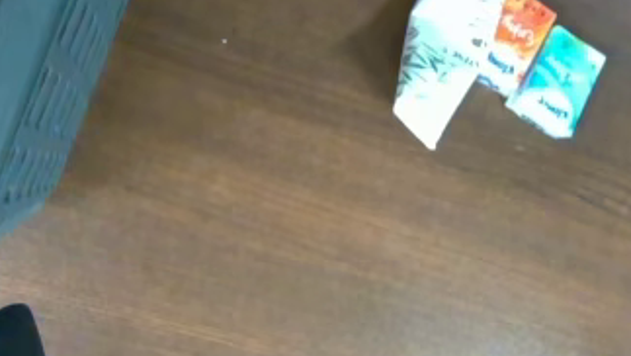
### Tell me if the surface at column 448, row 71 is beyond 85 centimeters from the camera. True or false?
false

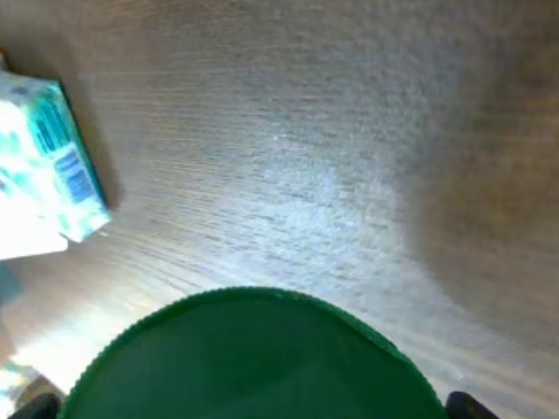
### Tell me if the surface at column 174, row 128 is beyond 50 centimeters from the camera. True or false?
false

